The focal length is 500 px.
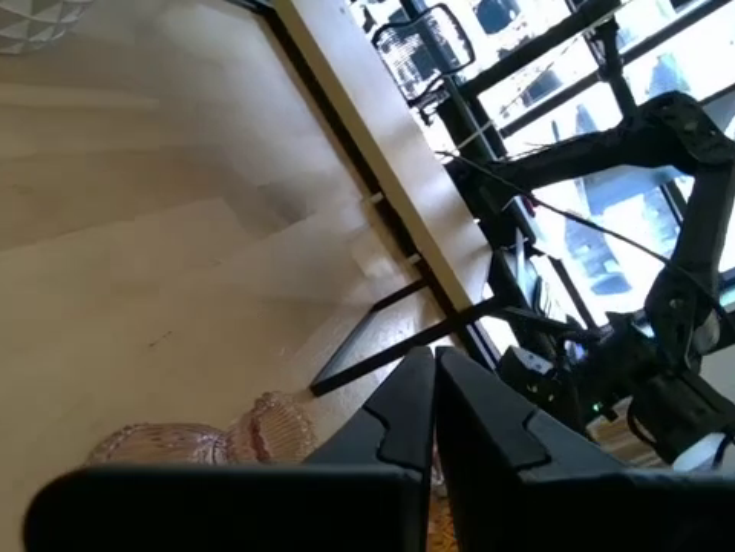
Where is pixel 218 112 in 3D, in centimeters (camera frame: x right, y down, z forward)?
(-14.2, -15.5, 47.6)

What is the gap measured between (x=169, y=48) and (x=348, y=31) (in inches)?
6.80

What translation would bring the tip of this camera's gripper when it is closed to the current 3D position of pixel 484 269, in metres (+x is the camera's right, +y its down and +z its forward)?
(0.088, -0.026, 0.319)

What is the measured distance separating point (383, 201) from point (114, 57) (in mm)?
453

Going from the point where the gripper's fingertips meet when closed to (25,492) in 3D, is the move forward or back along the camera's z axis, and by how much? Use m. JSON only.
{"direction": "forward", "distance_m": 0.091}

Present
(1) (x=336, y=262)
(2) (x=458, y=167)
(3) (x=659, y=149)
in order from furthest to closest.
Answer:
(2) (x=458, y=167) → (3) (x=659, y=149) → (1) (x=336, y=262)

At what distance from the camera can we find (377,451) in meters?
0.061

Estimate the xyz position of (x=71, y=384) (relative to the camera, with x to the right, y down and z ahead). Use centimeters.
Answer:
(-14.0, 5.1, 23.7)

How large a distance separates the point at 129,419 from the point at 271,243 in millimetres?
221

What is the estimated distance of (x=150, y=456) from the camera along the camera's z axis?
225mm

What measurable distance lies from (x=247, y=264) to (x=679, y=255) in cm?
41.7

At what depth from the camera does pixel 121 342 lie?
0.271m

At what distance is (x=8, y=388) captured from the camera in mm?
214

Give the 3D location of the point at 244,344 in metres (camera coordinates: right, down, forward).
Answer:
(-0.087, 0.048, 0.352)

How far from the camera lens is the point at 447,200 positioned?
431 mm

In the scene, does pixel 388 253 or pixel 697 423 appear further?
pixel 388 253

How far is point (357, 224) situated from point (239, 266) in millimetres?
270

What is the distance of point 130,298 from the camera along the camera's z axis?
28.9cm

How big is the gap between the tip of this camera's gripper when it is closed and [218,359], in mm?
244

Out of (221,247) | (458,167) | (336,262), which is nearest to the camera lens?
(221,247)

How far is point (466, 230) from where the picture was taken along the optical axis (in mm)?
435

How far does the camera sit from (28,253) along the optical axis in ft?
0.819

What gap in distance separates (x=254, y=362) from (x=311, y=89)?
52.0 cm

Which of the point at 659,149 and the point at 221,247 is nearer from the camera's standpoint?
the point at 221,247

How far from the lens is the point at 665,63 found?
2.724 metres

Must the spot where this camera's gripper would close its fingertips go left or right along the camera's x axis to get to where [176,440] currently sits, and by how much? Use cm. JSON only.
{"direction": "left", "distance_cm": 10.1}

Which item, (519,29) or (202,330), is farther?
(519,29)
